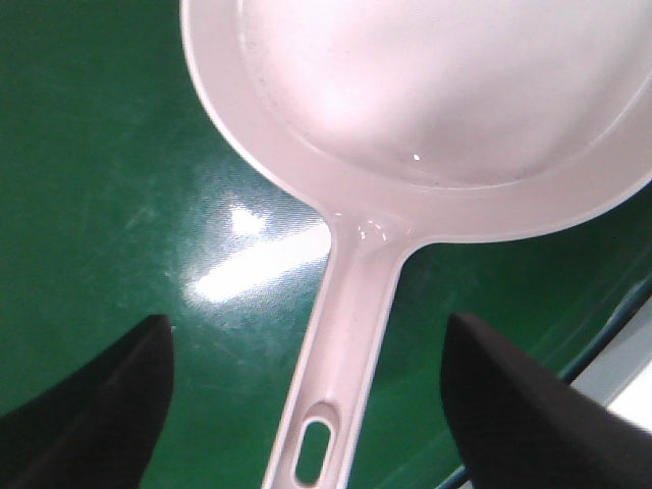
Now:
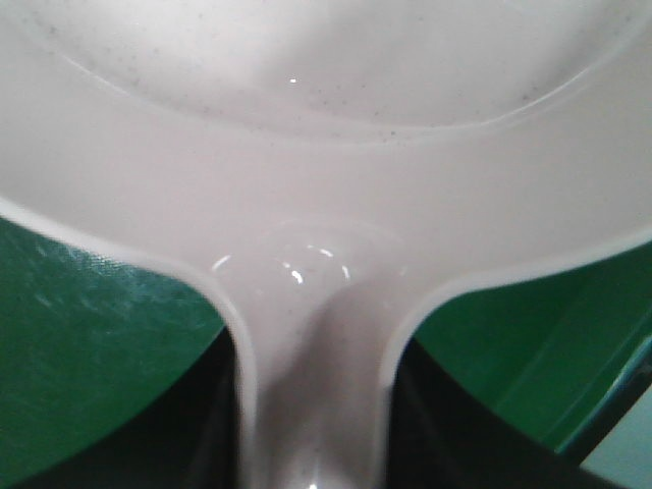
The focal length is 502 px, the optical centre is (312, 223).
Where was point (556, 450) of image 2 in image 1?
[561, 376]
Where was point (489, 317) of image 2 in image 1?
[514, 251]
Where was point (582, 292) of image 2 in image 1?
[585, 243]
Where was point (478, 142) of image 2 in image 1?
[512, 117]
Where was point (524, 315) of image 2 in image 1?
[540, 254]
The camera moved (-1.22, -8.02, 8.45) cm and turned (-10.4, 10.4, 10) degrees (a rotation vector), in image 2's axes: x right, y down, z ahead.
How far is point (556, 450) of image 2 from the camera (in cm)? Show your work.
Same point in image 1: (561, 376)
Lens distortion: small
Without the rotation = (561, 376) rotated by (10.4, -10.4, -10) degrees = (463, 241)
Shift in y = 241 - 450 = -209 px
Pixels from centre = 241 - 223 = 18 px
Depth = (focal length * move down - pixels from centre * move ahead) / shift = (502 * (-8.02) - 18 * 8.45) / (-209) = (-4026.04 - 152.1) / (-209) = -4178.14 / (-209) = 20.0 cm
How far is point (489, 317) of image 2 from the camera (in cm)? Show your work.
Same point in image 1: (514, 251)
Lens distortion: small
Without the rotation = (514, 251) rotated by (10.4, -10.4, -10) degrees = (410, 134)
Shift in y = 134 - 317 = -183 px
Pixels from centre = 134 - 223 = -89 px
Depth = (focal length * move down - pixels from centre * move ahead) / shift = (502 * (-8.02) - (-89) * 8.45) / (-183) = (-4026.04 - (-752.05)) / (-183) = -3273.99 / (-183) = 17.9 cm
